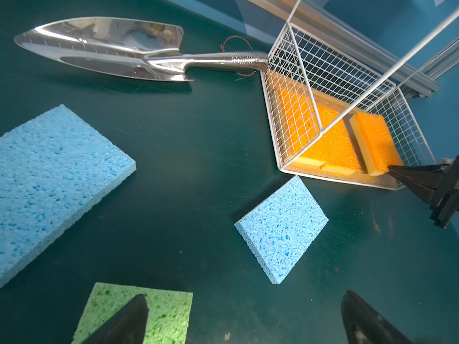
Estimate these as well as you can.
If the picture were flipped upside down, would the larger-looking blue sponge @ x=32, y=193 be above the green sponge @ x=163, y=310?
no
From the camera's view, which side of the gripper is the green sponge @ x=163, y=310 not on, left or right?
right
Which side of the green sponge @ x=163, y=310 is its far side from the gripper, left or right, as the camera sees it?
left
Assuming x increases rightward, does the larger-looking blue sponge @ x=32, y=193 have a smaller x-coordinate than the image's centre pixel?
yes
